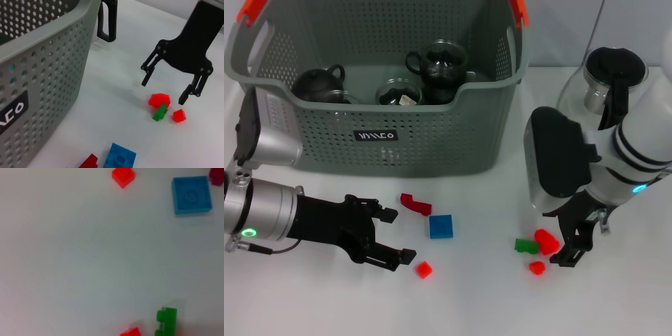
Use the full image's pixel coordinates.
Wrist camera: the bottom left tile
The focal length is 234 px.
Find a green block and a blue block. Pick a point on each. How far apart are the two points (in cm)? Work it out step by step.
Green block: pixel (166, 326), depth ≈ 18.9 cm
Blue block: pixel (191, 195), depth ≈ 21.6 cm
Gap across the image ≈ 11.6 cm
Depth gap = 21.6 - 18.9 = 2.7 cm
Straight-line distance = √(gap across the image² + depth gap²) = √(11.6² + 2.7²) = 11.9 cm
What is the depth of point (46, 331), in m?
0.198
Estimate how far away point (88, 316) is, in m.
0.201
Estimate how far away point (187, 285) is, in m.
0.211
